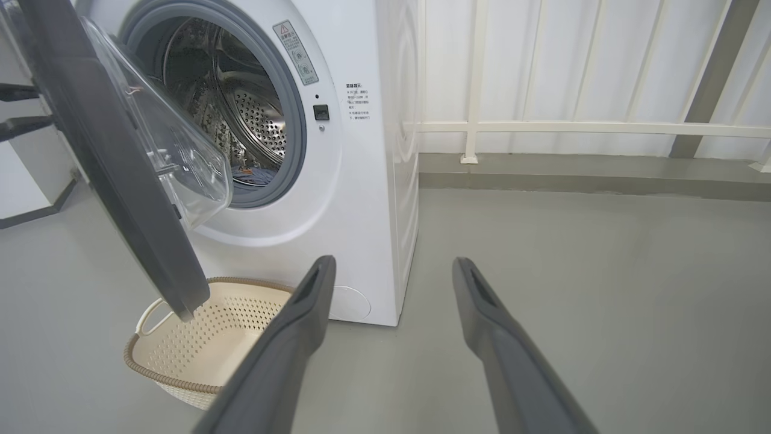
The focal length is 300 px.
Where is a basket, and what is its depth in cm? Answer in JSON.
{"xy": [188, 354], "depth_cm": 56.4}
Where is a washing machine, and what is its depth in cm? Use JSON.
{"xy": [287, 73], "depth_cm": 39.2}
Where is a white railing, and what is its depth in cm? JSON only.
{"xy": [472, 127], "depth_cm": 108.5}
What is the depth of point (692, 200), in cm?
95.5
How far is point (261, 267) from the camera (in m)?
0.572
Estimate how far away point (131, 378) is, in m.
0.549
